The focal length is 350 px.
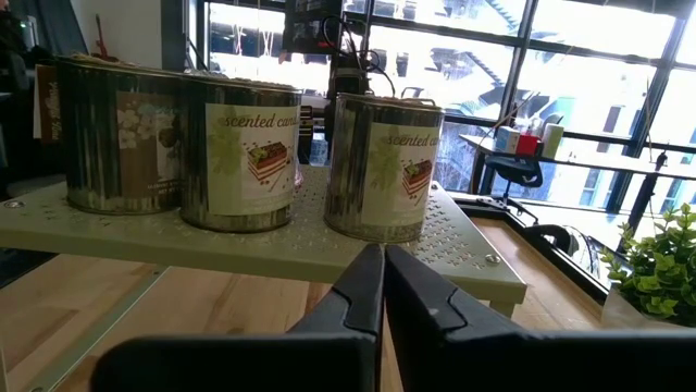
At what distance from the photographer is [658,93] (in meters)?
3.65

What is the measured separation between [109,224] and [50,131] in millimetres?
88

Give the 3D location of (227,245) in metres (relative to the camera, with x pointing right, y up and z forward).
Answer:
(-0.075, -0.029, 0.207)

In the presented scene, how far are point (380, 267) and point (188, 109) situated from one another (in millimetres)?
176

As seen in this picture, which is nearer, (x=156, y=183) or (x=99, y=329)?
(x=156, y=183)

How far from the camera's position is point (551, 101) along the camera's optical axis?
366.3 centimetres

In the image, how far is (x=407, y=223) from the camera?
23.9cm

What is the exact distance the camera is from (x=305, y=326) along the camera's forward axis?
0.06 metres

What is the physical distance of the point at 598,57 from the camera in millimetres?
3555

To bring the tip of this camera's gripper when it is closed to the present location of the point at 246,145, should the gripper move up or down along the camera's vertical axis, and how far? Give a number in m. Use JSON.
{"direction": "up", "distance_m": 0.049}

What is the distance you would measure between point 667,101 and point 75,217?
16.320 feet

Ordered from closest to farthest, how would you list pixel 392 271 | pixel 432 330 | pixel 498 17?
pixel 432 330
pixel 392 271
pixel 498 17

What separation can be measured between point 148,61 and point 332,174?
312.4 centimetres

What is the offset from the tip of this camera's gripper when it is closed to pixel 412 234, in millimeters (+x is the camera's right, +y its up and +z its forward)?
(29, -8, 136)

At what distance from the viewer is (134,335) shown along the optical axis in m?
0.33

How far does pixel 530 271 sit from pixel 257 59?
3.33 metres

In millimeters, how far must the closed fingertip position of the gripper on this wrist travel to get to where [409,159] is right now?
125

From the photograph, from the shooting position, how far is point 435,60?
139.97 inches

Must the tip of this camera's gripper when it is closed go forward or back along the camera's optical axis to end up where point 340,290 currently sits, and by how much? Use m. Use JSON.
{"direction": "back", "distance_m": 0.035}

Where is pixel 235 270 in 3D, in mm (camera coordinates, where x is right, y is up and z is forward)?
(-68, -42, 199)

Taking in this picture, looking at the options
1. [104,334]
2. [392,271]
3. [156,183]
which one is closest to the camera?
[392,271]

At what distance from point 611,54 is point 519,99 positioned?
1006 millimetres

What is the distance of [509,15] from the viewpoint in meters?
3.45

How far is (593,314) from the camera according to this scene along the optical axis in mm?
474

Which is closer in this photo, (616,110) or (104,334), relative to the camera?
(104,334)

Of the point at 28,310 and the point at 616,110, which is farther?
the point at 616,110

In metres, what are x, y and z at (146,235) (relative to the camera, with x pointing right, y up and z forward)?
(-0.123, -0.023, 0.206)
